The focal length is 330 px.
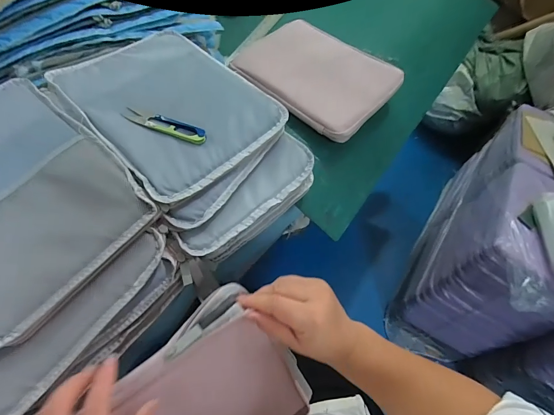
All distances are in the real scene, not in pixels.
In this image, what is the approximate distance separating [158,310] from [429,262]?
926 mm

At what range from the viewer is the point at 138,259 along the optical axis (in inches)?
14.00

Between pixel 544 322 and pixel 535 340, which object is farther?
pixel 535 340

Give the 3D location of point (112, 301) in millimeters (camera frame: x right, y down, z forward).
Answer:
(-169, 96, 336)

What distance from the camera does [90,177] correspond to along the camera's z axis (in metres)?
0.377

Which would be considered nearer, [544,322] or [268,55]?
[268,55]

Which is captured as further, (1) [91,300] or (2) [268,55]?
(2) [268,55]

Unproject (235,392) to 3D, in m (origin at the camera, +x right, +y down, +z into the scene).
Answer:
(-0.046, 0.204, 0.360)

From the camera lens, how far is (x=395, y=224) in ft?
4.434

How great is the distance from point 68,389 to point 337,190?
1.422ft

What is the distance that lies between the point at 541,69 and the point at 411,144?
0.543 metres

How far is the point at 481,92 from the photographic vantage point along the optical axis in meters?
1.339

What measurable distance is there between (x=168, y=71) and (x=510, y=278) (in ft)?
2.689

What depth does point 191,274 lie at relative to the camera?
1.233 ft

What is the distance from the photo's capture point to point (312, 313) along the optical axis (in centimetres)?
30.7

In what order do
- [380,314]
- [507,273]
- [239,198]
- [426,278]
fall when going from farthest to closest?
1. [380,314]
2. [426,278]
3. [507,273]
4. [239,198]

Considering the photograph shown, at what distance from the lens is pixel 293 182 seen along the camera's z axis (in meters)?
0.436

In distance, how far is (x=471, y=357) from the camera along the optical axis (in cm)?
101.4

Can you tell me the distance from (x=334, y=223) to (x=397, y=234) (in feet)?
2.820

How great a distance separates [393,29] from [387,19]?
0.104 feet

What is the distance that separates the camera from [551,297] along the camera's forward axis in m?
0.712

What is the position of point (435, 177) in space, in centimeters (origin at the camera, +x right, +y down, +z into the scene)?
(75.8, -14.1, 156.0)

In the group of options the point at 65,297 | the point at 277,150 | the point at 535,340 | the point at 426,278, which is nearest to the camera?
the point at 65,297
